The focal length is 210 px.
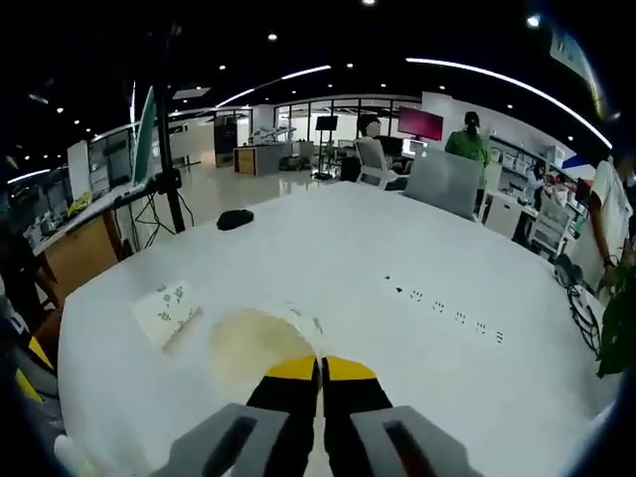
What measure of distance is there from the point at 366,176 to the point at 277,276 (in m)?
1.926

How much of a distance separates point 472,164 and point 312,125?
5387mm

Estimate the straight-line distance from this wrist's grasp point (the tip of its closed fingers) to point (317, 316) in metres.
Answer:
0.154

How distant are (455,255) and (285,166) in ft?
16.596

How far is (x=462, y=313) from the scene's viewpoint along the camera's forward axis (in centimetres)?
27.6

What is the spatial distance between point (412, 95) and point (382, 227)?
530.9 cm

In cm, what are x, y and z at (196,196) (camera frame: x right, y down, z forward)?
(-234.6, -109.2, 337.0)

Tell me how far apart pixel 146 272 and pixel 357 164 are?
4.136 m

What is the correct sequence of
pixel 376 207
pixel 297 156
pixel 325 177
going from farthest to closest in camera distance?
pixel 297 156, pixel 325 177, pixel 376 207

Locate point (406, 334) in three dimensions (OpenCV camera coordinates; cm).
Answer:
(11.8, 11.0, 25.1)

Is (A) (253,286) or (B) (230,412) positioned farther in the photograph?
(A) (253,286)

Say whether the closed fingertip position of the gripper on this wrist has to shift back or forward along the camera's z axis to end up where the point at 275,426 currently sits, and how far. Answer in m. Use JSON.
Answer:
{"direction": "back", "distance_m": 0.080}

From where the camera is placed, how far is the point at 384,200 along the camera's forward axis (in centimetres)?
74.6

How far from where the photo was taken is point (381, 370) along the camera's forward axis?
0.208 metres

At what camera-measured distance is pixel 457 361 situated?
20.5cm

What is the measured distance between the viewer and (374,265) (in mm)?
384

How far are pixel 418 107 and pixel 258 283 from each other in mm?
5552

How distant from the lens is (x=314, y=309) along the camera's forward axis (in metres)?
0.289

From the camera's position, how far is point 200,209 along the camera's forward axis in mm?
2780

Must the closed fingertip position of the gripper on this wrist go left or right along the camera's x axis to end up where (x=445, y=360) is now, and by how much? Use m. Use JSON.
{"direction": "right", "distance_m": 0.152}

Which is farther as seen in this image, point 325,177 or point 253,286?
point 325,177

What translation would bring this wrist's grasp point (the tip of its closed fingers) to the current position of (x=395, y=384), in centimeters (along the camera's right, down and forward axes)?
(7.3, 9.2, 6.3)

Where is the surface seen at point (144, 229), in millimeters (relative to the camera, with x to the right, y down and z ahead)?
(-2525, -355, 2216)

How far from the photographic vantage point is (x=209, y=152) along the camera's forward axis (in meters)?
5.151

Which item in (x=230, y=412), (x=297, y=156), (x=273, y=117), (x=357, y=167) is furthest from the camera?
(x=273, y=117)

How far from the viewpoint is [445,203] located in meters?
1.103

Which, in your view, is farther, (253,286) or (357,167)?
(357,167)
